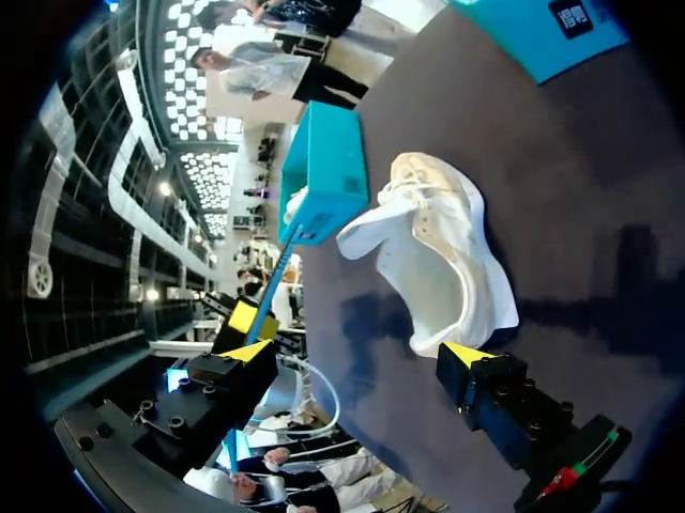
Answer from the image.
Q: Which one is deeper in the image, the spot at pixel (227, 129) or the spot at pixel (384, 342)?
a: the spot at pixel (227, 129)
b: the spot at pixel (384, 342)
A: a
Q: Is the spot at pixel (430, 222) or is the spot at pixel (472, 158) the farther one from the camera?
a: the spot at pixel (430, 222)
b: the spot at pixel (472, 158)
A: b
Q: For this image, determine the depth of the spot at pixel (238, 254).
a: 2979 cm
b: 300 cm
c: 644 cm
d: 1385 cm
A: c
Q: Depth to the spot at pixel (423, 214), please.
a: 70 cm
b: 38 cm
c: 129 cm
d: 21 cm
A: d
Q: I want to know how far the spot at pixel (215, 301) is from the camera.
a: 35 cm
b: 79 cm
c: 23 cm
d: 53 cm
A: c
